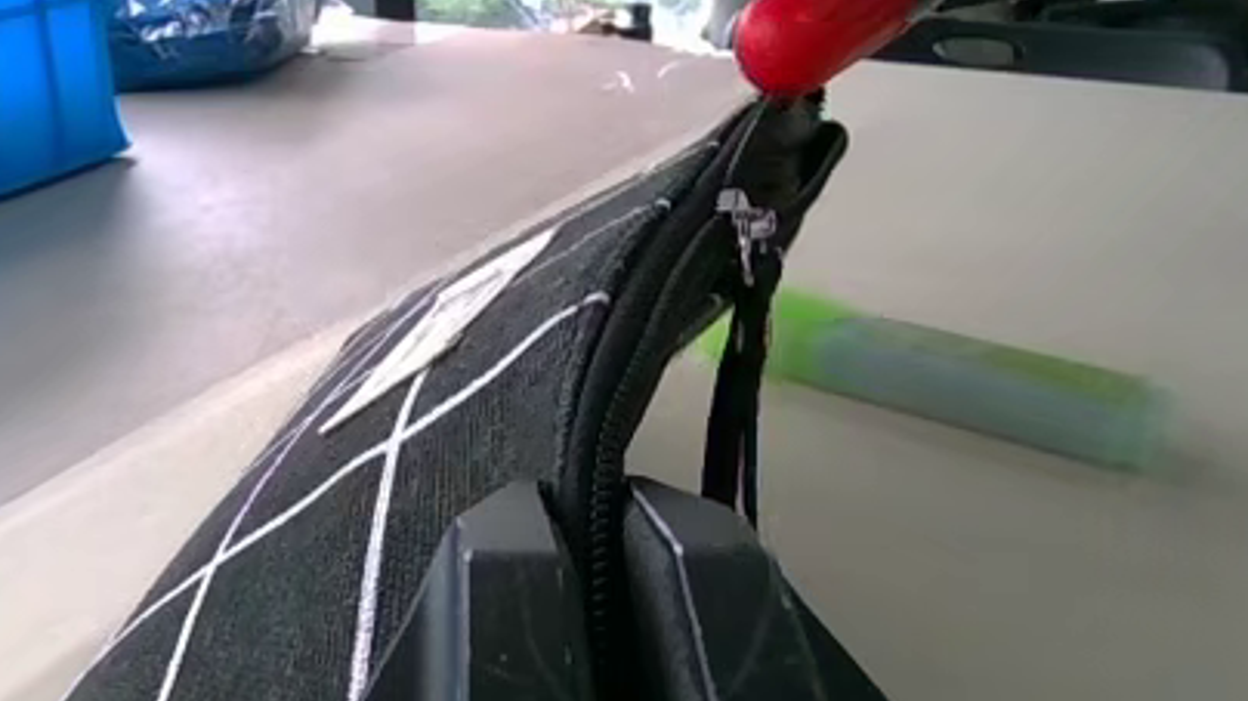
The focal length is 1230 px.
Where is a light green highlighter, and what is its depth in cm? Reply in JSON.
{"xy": [1064, 406], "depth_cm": 27.2}
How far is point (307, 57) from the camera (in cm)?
72.7
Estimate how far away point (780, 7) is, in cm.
16.3
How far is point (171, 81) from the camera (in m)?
0.649
